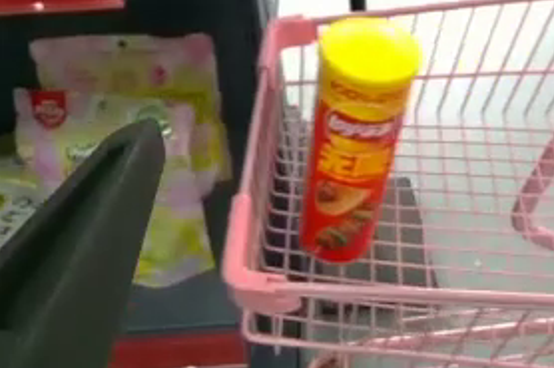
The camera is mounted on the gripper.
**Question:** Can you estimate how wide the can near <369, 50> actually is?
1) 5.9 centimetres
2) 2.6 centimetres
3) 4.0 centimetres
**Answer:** 1)

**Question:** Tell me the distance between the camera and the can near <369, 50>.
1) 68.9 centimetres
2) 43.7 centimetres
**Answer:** 2)

